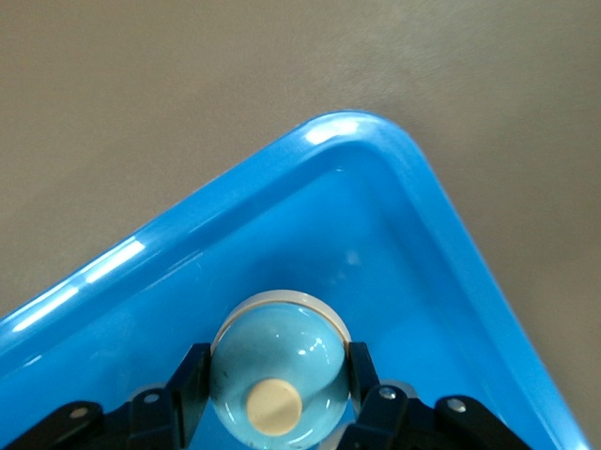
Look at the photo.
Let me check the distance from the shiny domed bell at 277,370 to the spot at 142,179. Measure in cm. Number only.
11.9

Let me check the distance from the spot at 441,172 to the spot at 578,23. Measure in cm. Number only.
10.0

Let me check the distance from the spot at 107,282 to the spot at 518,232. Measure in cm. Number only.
20.4

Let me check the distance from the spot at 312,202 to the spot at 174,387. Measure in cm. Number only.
10.3

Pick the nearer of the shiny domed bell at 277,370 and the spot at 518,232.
shiny domed bell at 277,370

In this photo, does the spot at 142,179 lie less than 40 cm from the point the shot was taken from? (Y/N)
Y.

